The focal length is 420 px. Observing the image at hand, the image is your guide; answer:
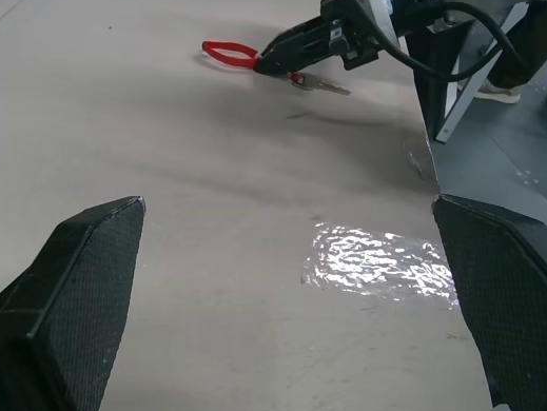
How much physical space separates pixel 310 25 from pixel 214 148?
13.3 cm

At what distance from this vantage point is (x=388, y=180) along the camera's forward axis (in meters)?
0.299

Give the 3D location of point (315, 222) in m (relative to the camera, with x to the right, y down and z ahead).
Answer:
(0.026, 0.011, 0.264)

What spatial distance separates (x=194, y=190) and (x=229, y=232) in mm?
39

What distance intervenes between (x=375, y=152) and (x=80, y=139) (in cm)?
21.5

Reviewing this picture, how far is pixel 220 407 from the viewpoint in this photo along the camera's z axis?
18.9cm

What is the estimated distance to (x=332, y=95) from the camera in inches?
14.20

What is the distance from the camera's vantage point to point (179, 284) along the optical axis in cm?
22.4

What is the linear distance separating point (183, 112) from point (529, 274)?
286 millimetres

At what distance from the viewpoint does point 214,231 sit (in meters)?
0.249

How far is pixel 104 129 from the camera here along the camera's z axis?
0.291 m

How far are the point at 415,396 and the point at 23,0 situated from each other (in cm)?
49.6

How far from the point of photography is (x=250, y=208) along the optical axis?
264mm

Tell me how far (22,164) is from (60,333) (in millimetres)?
242

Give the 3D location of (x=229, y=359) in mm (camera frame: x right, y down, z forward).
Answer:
(-22, 75, 203)

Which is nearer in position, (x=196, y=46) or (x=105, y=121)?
(x=105, y=121)

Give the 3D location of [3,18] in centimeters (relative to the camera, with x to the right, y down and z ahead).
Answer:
(-26.3, -18.2, 38.0)

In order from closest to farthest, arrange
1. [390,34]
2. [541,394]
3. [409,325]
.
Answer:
[541,394] → [409,325] → [390,34]

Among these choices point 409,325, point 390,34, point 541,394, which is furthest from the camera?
point 390,34

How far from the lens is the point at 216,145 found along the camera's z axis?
0.297 metres

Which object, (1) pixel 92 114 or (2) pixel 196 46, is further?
(2) pixel 196 46

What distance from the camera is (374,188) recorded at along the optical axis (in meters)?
0.292

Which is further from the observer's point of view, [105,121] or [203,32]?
[203,32]
